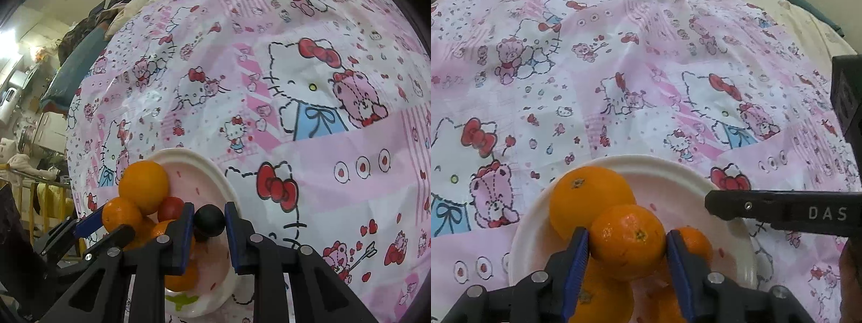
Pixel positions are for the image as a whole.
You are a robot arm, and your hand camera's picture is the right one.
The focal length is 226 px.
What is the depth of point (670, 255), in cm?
10.6
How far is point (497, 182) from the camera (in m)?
0.176
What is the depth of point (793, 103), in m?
0.268
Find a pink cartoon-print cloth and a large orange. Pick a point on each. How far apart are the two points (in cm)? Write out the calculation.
Pink cartoon-print cloth: at (589, 90), depth: about 23.2 cm
Large orange: at (589, 199), depth: about 13.9 cm
Offset in the image plane: about 11.1 cm
Depth offset = 23.2 - 13.9 = 9.3 cm
Distance = sqrt(offset in the image plane^2 + depth offset^2) = sqrt(11.1^2 + 9.3^2) = 14.5 cm
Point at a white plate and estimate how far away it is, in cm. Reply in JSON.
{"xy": [746, 254], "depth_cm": 16.8}
